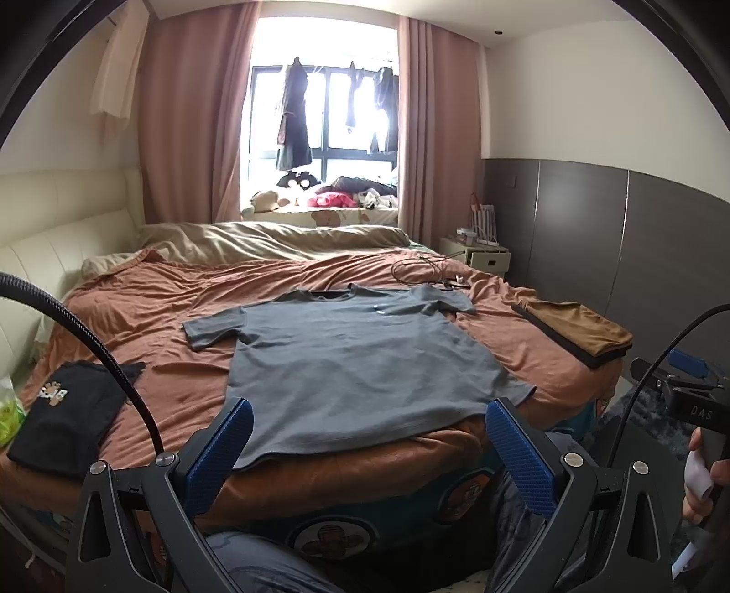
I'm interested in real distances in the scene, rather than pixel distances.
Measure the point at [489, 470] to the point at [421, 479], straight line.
0.185 meters.
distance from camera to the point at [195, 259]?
1.099 meters.
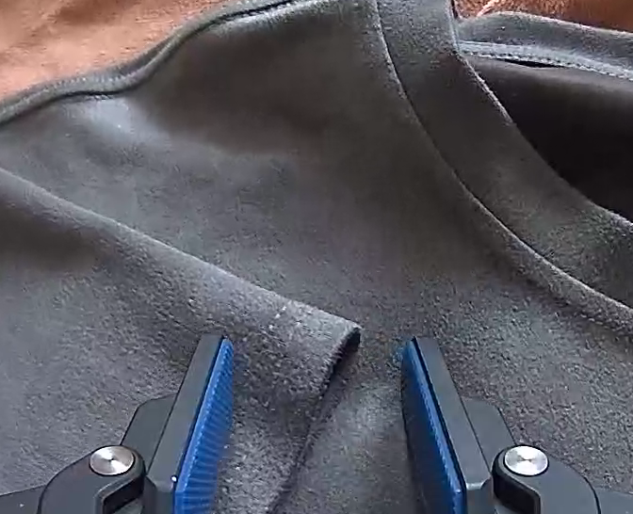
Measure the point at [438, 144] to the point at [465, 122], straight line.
0.008 meters.
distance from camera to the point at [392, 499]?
0.111 meters.
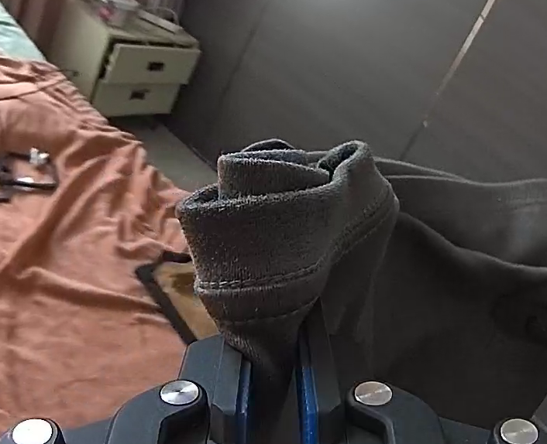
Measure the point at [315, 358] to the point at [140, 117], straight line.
1.975 meters.
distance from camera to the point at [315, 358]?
0.091 meters.
